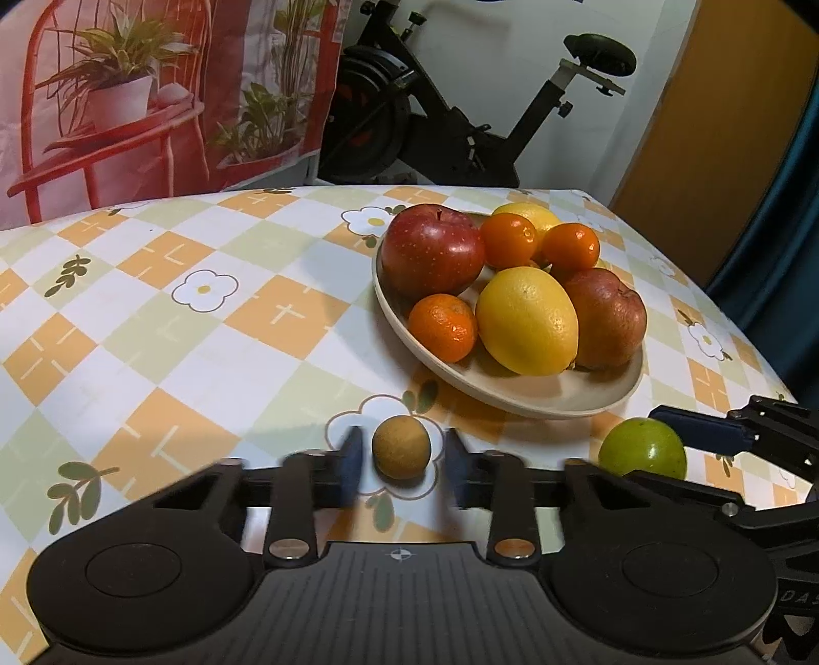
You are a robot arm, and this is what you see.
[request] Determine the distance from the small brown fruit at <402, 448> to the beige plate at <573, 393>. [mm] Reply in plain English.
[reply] Taking depth into account, the small brown fruit at <402, 448> and the beige plate at <573, 393> are 124 mm apart.
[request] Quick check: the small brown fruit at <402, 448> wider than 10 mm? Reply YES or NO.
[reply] YES.
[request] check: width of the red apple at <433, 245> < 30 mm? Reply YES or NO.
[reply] NO.
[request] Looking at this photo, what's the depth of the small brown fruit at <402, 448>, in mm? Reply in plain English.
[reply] From the viewpoint of this photo, the small brown fruit at <402, 448> is 150 mm away.
